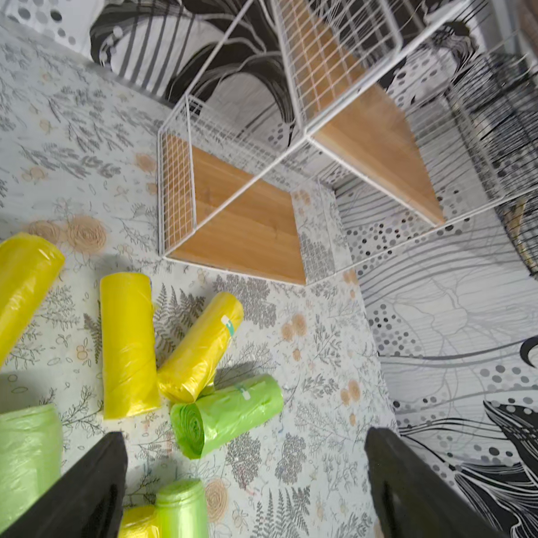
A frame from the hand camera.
> Would the gripper, opening to 8 centimeters, be too small for the labelled yellow roll @ (132, 396)? (Y/N)
N
> Where the labelled yellow roll @ (132, 396) currently is, that's where the green roll @ (209, 421) should go; what's the move in the camera's left/right, up/down and forward/back directions? I need it in centimeters.
6.7 centimeters left, 3.9 centimeters up, 4.0 centimeters back
